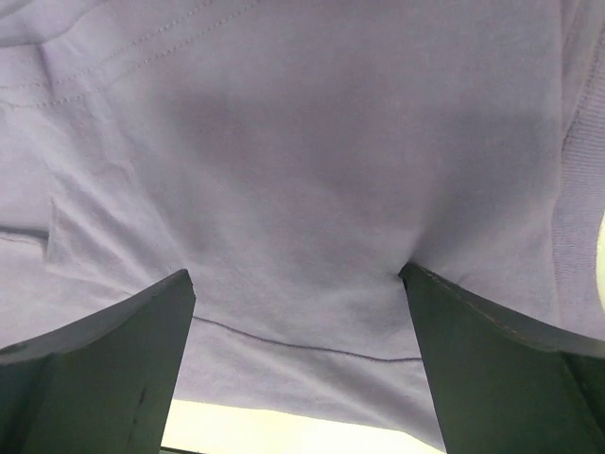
Can you tell how far point <80, 363> is from the camera? A rough figure will do.
The depth of point <80, 363> is 3 in.
Quick one: depth of point <511, 127>? A rough figure will do.
Point <511, 127> appears at a camera distance of 5 in.
Which one's further back, point <117, 269> or point <199, 20>?
Of the pair point <117, 269> and point <199, 20>, the one farther out is point <117, 269>.
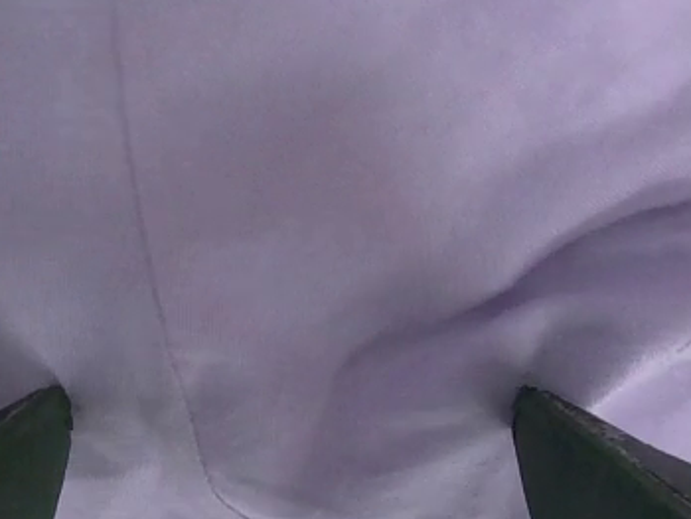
Can you tell how far point <153, 304> is from the camera? A rough figure will do.
The depth of point <153, 304> is 5 in.
Quick one: depth of point <190, 223>? A rough figure will do.
Point <190, 223> appears at a camera distance of 5 in.
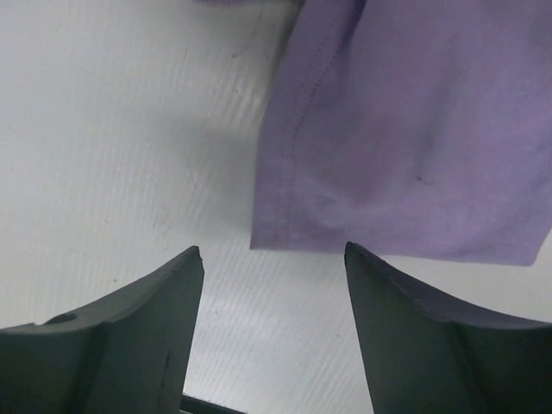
Can you tell how far point <483, 234> is from the camera? A rough figure will do.
The depth of point <483, 234> is 7 in.
Quick one: depth of point <425, 140>? A rough figure will do.
Point <425, 140> appears at a camera distance of 6 in.
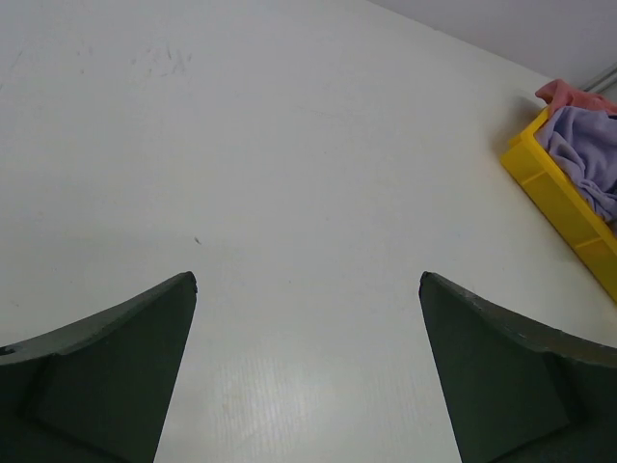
Can you tell how far point <208, 126> is from the camera? A rough figure will do.
The depth of point <208, 126> is 15 in.
Quick one: depth of point <208, 290>? A rough figure will do.
Point <208, 290> appears at a camera distance of 12 in.
